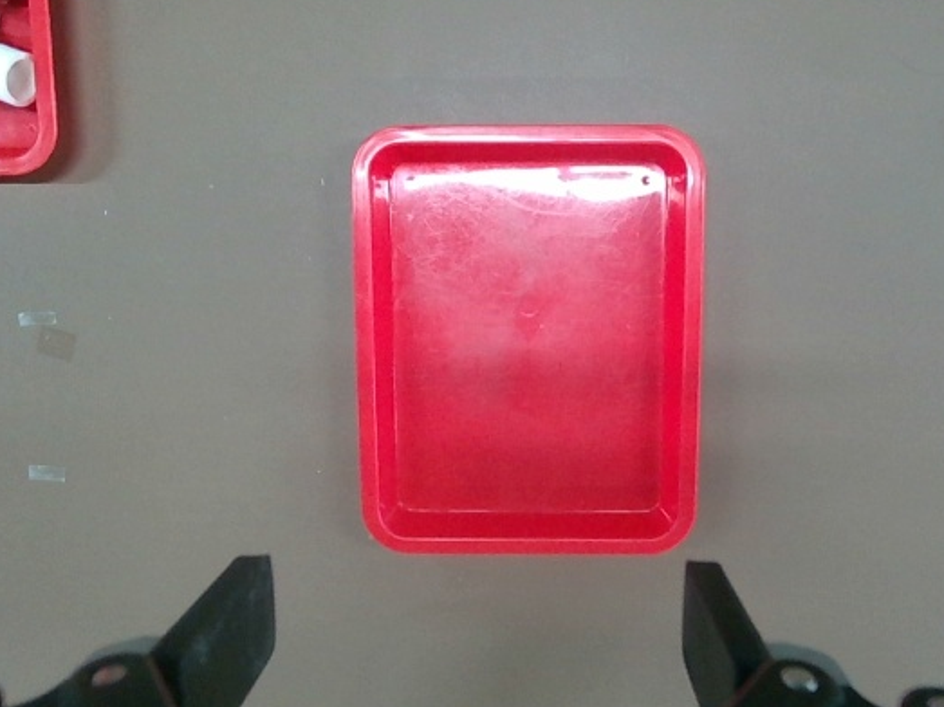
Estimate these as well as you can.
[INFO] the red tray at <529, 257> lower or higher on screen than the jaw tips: higher
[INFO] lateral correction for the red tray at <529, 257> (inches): 0.5 to the right
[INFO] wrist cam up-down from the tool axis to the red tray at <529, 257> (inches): 2.6 up
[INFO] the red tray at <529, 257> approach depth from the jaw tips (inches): 15.8
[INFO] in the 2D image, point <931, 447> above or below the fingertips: above
